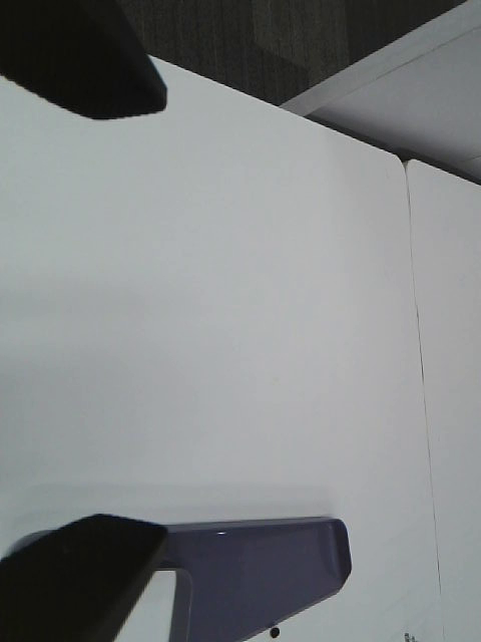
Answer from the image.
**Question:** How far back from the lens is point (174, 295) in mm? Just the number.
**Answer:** 414

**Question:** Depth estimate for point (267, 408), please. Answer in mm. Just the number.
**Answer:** 461

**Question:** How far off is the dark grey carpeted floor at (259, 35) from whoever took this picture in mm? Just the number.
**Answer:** 1401

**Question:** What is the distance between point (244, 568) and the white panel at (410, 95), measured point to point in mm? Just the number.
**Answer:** 389

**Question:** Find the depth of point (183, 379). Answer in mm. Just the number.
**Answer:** 414

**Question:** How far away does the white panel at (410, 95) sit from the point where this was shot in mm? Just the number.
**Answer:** 501

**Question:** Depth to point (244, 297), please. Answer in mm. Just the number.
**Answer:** 454

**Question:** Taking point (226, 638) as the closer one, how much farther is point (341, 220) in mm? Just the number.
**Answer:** 105

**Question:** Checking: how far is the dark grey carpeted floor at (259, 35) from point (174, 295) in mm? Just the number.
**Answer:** 1173

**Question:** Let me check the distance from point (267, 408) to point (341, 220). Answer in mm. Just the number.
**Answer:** 182

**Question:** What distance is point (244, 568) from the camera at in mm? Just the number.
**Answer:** 438

